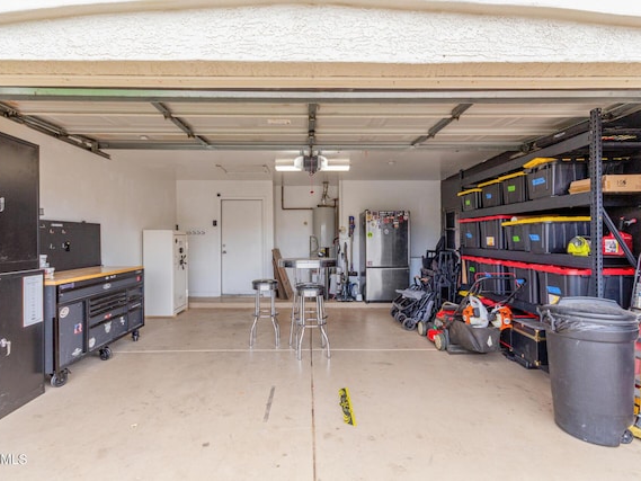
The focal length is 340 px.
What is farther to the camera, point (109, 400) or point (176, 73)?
point (109, 400)

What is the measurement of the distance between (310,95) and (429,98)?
783 millimetres

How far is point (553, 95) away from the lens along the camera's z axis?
2219 millimetres

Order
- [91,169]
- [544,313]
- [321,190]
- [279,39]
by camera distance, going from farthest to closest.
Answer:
[321,190] → [91,169] → [544,313] → [279,39]

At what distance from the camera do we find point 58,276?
317cm

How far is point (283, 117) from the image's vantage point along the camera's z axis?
10.1 ft

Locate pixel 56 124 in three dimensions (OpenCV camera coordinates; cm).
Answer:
(-256, -113, 319)

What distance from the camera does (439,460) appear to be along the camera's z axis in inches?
79.2

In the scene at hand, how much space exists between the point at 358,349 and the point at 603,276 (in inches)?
93.3

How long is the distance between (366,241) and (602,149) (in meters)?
4.18

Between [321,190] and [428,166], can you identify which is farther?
[321,190]

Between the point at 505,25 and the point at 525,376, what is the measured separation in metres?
3.02

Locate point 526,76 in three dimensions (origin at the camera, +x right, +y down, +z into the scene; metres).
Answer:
(1.04, -0.83, 1.76)

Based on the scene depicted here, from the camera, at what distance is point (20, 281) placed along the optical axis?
2.49 m

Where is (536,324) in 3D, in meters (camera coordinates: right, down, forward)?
(2.05, 0.80, 3.30)

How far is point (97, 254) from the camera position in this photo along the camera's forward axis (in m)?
4.30

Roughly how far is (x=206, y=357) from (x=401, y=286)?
4185 mm

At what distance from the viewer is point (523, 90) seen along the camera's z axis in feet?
7.35

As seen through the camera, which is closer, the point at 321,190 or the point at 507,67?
the point at 507,67

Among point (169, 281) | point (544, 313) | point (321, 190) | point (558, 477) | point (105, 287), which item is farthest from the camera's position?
point (321, 190)

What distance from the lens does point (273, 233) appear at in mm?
7604

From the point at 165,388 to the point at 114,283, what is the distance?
145 cm

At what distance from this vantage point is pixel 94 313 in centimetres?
329
